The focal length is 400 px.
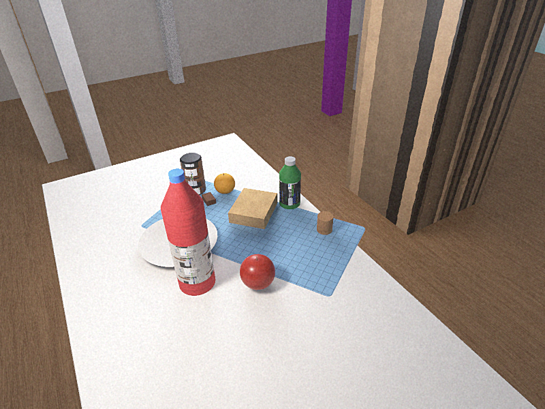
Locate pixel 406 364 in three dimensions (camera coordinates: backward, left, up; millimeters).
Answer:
(-774, -262, -312)

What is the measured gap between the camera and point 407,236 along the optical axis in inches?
80.32

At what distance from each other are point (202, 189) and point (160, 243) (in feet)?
0.814

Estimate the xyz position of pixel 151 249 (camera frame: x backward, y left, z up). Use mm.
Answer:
(-1036, 316, -119)

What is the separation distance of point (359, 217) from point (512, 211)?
2.783ft

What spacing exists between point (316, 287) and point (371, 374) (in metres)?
0.235

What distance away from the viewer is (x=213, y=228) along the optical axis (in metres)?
1.084

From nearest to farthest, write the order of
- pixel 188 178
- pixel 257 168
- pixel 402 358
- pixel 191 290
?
pixel 402 358, pixel 191 290, pixel 188 178, pixel 257 168

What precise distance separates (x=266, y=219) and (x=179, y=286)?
0.308 metres

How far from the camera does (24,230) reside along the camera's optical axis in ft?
7.031

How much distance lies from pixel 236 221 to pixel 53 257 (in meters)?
1.317

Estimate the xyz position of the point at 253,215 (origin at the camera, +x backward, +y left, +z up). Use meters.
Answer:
(-1.099, 0.054, -0.029)

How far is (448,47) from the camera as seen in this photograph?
1.502m

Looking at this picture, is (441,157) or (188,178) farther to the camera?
(441,157)

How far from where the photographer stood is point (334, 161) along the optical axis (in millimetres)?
2646

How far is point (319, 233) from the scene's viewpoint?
108.6cm

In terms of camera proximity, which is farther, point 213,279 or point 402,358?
point 213,279

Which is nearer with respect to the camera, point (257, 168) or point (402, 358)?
point (402, 358)

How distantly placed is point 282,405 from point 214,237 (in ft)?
1.547

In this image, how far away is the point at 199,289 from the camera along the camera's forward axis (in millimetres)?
913

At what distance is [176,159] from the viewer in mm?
1424

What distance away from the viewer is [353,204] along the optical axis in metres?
2.268

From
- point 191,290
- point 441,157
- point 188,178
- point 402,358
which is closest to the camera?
point 402,358
